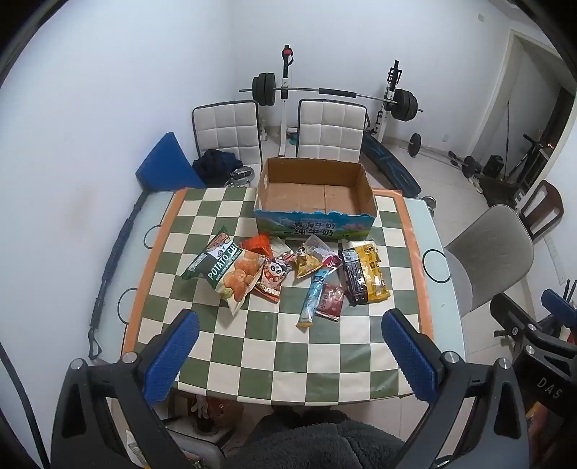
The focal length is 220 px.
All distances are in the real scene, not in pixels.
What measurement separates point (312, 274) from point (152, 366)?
55.4 centimetres

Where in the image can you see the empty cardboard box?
(313, 191)

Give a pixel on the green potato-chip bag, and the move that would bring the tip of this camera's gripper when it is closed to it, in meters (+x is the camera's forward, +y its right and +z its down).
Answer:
(227, 270), offset (0.359, -0.144, 0.023)

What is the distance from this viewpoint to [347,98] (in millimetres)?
1895

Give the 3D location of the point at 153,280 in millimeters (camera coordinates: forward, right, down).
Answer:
(582, -419, 107)

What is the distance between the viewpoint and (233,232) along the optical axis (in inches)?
26.77

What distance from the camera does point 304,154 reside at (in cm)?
130.5

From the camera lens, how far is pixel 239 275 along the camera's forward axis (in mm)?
502

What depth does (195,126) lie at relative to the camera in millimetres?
1114

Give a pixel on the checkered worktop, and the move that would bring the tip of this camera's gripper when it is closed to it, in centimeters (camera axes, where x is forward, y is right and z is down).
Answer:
(288, 360), offset (34.9, -0.3, 24.2)

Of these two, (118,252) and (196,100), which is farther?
(196,100)

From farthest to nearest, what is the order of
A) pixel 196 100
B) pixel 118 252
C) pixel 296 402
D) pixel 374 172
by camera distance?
1. pixel 374 172
2. pixel 196 100
3. pixel 118 252
4. pixel 296 402

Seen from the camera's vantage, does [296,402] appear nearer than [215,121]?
Yes

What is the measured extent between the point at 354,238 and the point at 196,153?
1.129 meters

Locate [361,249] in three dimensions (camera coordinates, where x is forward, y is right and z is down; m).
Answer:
(0.606, 0.202, 0.011)

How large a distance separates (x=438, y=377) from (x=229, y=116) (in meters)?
1.379

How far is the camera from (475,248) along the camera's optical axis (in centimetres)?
83.7

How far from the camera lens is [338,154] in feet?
4.225

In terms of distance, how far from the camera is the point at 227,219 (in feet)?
2.329

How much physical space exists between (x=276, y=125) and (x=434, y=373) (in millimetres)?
2635
